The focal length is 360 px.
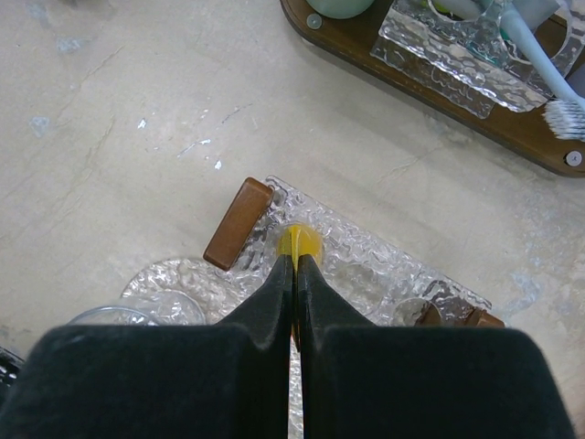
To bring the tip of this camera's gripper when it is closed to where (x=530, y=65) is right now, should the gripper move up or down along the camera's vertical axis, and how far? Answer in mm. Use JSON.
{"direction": "up", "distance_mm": 101}

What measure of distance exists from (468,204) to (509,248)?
0.05 metres

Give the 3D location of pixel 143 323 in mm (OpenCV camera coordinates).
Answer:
(-136, 86, 311)

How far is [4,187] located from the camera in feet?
0.97

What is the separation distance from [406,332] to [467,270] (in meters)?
0.30

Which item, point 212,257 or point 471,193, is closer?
point 212,257

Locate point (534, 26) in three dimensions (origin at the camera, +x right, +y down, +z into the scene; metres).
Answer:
(0.131, -0.110, 0.197)

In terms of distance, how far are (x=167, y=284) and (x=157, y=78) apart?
171 mm

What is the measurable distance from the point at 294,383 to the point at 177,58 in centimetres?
28.5

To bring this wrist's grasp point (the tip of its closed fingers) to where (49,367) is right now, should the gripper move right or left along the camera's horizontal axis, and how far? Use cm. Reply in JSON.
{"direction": "left", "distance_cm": 2.2}

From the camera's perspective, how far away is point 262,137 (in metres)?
0.30

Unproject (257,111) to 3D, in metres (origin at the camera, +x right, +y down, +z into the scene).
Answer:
(-0.034, -0.093, 0.294)

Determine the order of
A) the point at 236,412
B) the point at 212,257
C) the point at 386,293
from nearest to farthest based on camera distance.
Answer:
the point at 236,412, the point at 212,257, the point at 386,293

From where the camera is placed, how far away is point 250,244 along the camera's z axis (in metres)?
0.25

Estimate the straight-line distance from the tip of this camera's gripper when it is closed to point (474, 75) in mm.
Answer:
154

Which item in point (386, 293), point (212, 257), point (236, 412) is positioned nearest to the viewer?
point (236, 412)

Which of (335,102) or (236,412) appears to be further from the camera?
(335,102)

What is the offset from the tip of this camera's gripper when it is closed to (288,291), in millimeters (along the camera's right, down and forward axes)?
(-2, 3, -47)

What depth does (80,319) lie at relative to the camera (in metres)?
0.30

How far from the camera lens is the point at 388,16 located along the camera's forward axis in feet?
0.65

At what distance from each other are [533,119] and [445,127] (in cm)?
6.2

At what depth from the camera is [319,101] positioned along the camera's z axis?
29.4 centimetres

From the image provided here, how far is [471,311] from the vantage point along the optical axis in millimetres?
236

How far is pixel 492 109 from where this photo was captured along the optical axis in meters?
0.27

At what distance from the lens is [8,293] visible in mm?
301

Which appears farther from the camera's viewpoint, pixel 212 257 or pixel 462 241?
pixel 462 241

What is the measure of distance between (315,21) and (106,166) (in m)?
0.20
